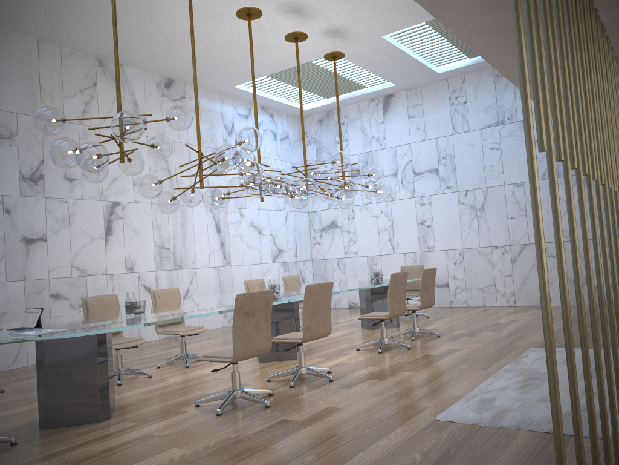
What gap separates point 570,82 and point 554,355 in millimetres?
1108

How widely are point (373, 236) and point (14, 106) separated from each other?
7.93 meters

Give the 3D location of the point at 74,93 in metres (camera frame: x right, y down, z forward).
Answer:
(-3.87, -2.29, 8.84)

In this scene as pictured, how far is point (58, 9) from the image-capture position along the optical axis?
7544mm

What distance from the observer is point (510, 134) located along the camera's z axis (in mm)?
11026

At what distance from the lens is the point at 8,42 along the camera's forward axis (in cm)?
802

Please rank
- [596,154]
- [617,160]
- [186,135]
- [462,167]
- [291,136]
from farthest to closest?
[291,136]
[462,167]
[186,135]
[617,160]
[596,154]

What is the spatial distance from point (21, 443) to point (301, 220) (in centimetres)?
1001

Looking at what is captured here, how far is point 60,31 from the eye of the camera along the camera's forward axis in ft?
26.9

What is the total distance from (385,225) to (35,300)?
761cm

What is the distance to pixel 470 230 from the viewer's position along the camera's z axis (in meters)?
11.5

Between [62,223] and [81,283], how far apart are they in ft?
3.29

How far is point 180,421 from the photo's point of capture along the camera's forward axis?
172 inches

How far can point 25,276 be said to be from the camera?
792 cm

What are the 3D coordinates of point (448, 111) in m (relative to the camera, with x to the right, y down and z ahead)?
(3.06, -2.67, 11.79)

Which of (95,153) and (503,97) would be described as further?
(503,97)

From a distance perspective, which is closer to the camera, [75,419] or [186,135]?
[75,419]

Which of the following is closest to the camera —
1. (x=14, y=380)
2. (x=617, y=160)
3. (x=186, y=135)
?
(x=617, y=160)

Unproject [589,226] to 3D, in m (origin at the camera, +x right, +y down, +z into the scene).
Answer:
(5.32, -0.11, 10.18)

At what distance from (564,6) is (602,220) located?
35.8 inches

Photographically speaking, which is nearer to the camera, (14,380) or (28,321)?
(28,321)

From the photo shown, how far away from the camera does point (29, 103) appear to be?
26.9 ft

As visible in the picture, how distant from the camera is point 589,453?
3.09m
